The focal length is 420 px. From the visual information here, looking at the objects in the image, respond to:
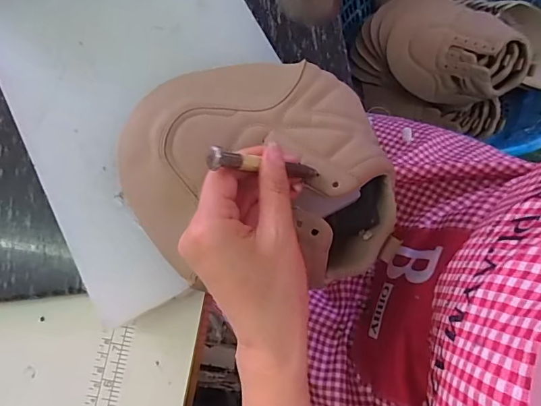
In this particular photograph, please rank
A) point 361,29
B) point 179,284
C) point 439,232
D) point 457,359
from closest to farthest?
point 457,359 → point 179,284 → point 439,232 → point 361,29

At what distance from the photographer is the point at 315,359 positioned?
1.485 ft

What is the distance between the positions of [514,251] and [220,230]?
15.5 cm

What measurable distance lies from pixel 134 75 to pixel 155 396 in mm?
236

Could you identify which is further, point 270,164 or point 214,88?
point 214,88

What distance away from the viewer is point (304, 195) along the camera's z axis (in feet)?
0.950

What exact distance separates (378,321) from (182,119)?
280 mm

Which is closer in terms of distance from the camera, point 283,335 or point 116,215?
point 283,335

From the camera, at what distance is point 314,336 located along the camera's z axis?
1.512 feet

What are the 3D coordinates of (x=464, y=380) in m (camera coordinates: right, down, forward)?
(0.092, 0.084, 0.199)

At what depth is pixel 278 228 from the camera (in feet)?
0.755

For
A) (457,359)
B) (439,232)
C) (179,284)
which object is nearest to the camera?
(457,359)

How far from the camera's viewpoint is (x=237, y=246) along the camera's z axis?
0.222 meters

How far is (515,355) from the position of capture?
0.564ft

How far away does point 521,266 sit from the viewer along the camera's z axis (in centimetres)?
20.5

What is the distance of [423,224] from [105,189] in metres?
0.320

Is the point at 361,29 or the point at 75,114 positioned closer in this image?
the point at 75,114

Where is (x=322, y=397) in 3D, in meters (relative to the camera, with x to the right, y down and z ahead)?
(0.054, 0.201, 0.434)

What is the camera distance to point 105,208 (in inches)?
11.49

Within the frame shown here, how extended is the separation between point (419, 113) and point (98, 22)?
683 mm

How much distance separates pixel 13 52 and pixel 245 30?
6.92 inches

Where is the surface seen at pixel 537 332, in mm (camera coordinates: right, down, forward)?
(105, 51, 165)

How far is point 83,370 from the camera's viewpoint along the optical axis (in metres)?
0.305
